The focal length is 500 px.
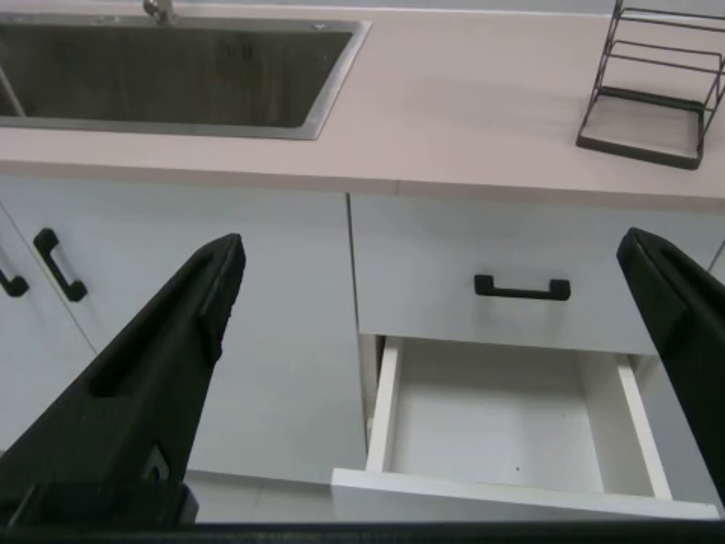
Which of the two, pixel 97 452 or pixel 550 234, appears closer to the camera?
pixel 97 452

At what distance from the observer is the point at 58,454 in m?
0.071

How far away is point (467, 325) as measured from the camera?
58.6 centimetres

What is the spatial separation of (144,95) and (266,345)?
1.861ft

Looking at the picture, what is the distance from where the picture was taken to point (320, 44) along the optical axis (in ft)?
2.685

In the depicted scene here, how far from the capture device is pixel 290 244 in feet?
1.771

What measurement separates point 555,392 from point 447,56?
52.9cm

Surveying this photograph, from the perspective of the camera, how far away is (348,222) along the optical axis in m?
0.511

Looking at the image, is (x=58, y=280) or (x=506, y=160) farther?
(x=58, y=280)

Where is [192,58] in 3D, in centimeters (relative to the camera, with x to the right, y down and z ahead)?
(-29.0, -36.7, 87.6)

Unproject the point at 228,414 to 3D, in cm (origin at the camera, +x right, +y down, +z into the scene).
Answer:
(-20.9, 22.7, 79.1)

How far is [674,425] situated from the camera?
0.659 meters

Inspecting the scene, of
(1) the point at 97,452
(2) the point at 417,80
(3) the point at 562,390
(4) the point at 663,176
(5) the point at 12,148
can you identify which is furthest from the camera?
(3) the point at 562,390

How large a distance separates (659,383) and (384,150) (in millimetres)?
465

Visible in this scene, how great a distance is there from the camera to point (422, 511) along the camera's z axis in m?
0.493

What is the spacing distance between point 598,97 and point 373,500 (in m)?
0.530

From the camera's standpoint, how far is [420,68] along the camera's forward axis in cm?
67.4
